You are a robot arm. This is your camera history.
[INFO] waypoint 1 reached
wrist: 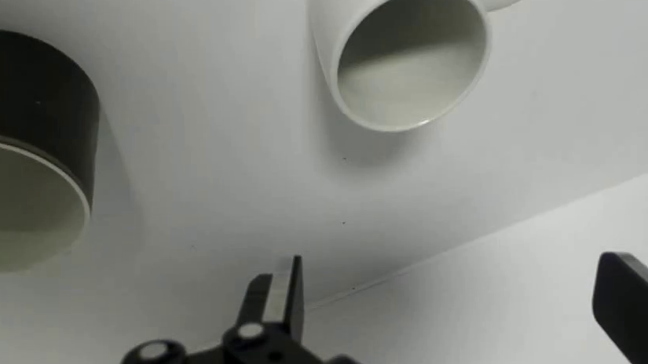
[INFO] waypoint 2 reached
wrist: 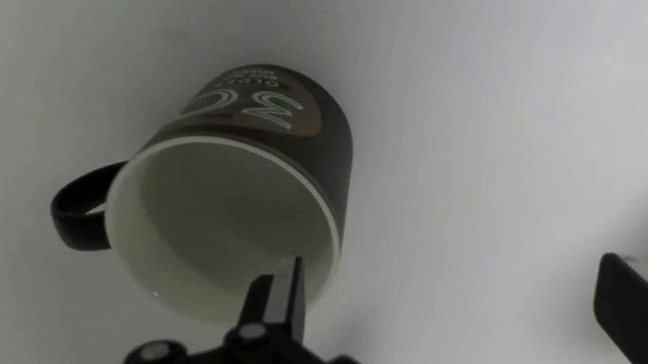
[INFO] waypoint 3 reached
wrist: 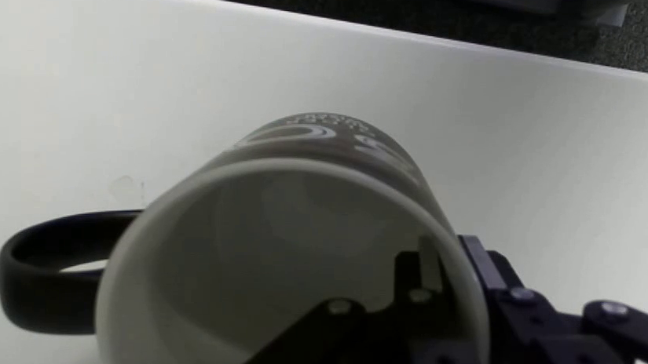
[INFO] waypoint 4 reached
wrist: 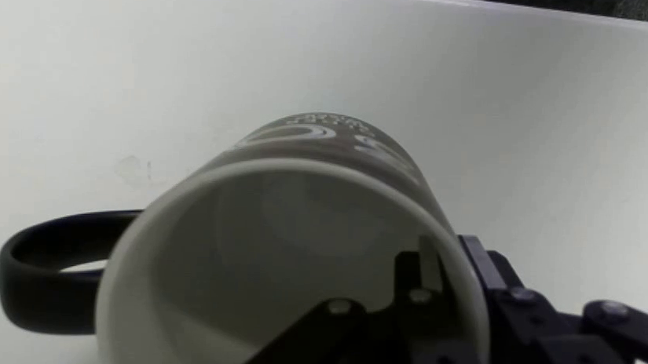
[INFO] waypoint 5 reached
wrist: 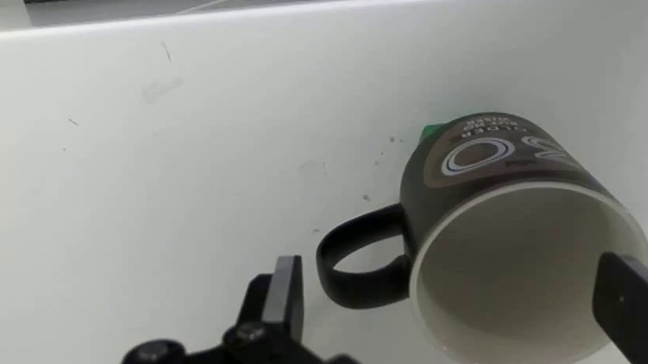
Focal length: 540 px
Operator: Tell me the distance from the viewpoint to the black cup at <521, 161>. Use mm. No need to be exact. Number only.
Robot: 202
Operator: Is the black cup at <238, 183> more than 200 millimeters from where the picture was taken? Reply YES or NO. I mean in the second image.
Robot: YES.
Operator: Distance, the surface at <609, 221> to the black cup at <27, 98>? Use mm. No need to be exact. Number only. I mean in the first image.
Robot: 467
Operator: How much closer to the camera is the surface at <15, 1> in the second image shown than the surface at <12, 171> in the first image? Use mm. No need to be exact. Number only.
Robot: 52
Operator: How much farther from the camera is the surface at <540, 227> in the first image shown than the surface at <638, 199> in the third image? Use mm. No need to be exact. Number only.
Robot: 242
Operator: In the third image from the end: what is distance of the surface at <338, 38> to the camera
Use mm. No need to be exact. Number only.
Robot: 255
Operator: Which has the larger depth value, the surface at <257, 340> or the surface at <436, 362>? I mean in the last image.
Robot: surface at <436, 362>
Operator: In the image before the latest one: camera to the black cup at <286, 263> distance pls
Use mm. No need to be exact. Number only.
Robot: 205
